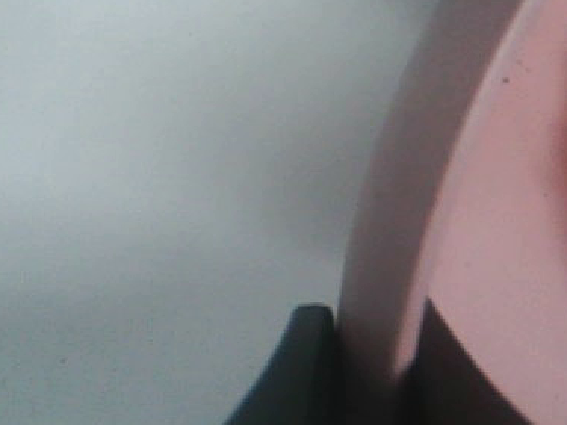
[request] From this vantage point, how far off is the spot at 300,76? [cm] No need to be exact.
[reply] 24 cm.
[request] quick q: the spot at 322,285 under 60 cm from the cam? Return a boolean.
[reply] True
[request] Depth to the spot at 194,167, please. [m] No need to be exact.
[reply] 0.23 m.
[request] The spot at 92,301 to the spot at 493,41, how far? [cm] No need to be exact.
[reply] 17 cm.
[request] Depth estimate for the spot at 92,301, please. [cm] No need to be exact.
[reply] 23 cm.
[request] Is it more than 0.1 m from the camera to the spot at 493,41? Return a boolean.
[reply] False
